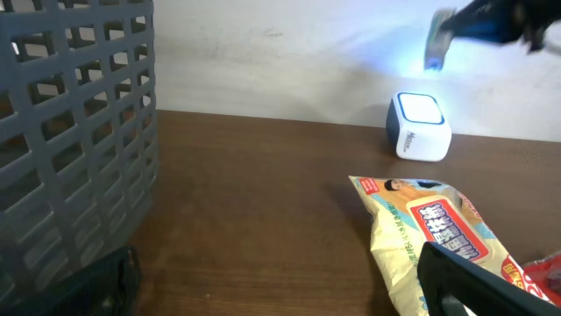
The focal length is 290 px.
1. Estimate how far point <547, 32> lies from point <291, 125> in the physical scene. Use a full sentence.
The straight-line distance between point <291, 125> and point <547, 32> is 16.2 inches.
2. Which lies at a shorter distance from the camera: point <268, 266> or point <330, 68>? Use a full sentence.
Of the two, point <268, 266> and point <330, 68>, the one nearest the camera is point <268, 266>.
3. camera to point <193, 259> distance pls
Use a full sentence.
Point <193, 259> sits 11.8 inches from the camera.
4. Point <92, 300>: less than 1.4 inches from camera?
no
